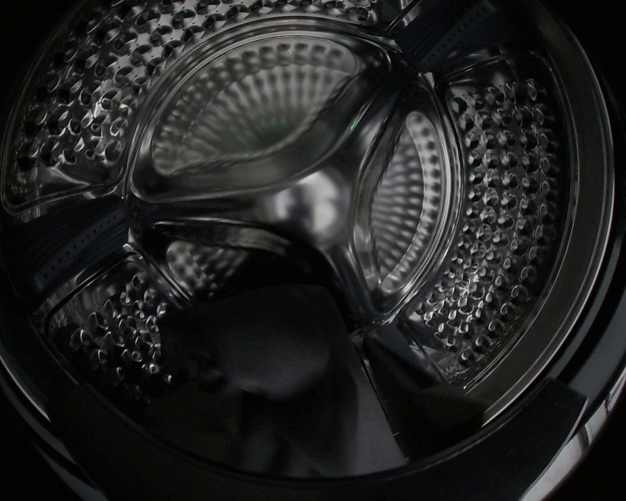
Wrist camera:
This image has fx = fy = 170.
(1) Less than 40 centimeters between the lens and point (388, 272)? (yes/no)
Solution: Yes.
